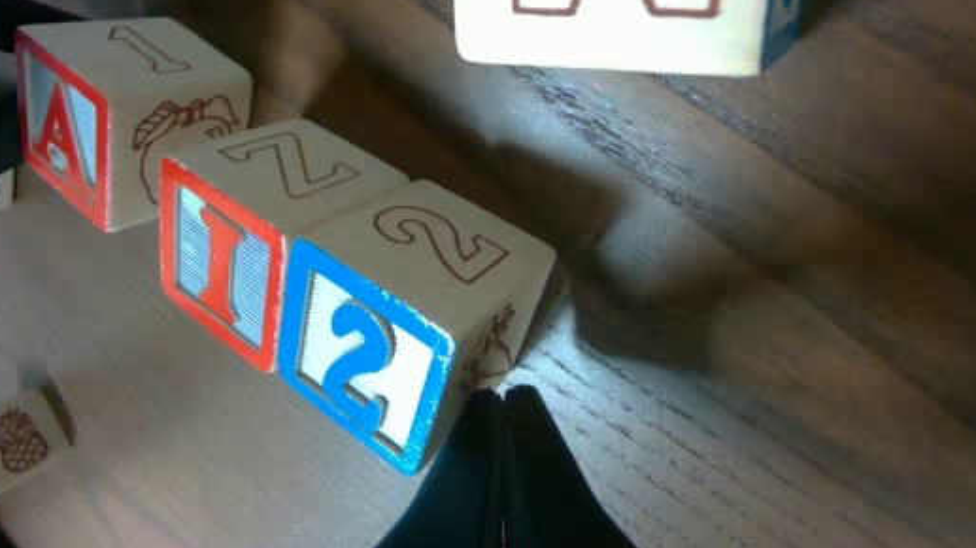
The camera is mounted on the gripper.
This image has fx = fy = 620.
- Do you know how wide the wooden cube at 133,91 is?
A: 2.2 centimeters
B: 8.2 centimeters
C: 4.2 centimeters
D: 16.0 centimeters
- C: 4.2 centimeters
- Report the depth value at the wooden cube at 133,91.
A: 7.3 centimeters
B: 10.6 centimeters
- B: 10.6 centimeters
